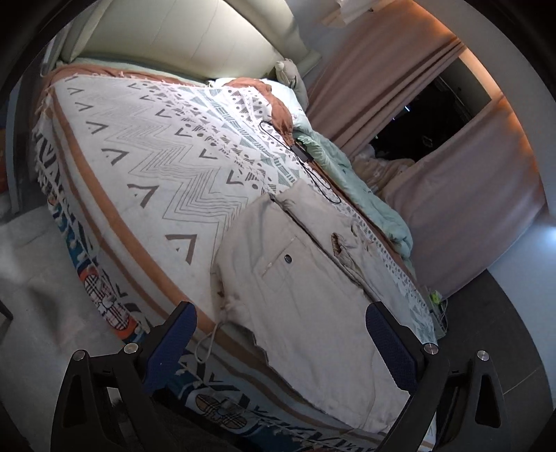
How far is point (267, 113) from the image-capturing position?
2.755ft

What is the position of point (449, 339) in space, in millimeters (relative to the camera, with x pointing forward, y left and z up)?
(1347, -1577, -914)

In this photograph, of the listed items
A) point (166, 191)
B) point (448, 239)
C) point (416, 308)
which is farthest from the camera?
point (448, 239)

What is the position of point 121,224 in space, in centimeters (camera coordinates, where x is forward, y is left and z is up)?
(17.7, 16.1, 1.7)

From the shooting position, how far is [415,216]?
1516mm

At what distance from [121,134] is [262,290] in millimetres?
311

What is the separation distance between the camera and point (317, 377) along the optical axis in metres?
0.218

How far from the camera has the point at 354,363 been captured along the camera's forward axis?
11.58 inches

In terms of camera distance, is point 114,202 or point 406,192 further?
point 406,192

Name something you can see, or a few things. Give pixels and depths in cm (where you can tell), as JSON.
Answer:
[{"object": "beige garment", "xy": [306, 278], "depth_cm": 33.4}, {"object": "mint quilt", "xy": [348, 174]}, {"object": "patterned bed cover", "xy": [139, 167], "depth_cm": 22.6}]

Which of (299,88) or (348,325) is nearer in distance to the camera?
(348,325)

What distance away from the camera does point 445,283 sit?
1632 millimetres

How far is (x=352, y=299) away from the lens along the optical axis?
1.380ft

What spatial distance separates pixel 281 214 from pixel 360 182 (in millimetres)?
1243

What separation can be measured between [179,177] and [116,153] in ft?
0.338

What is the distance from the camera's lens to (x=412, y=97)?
45.93 inches

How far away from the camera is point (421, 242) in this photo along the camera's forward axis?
159.3 cm

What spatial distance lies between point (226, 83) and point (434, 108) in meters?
1.926
